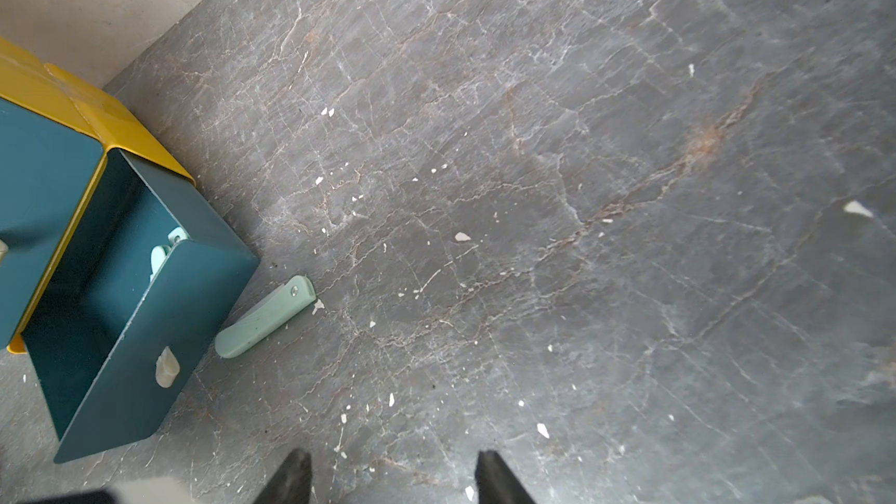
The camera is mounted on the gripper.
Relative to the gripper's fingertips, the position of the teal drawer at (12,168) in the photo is higher.
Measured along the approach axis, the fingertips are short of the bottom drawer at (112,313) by 22.7 centimeters.
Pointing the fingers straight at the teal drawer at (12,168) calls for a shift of 25.4 centimeters left and 3.9 centimeters up.
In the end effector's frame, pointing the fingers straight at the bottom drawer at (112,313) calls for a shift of 28.6 centimeters left and 10.7 centimeters down.
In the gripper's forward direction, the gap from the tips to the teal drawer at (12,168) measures 16.6 centimeters.
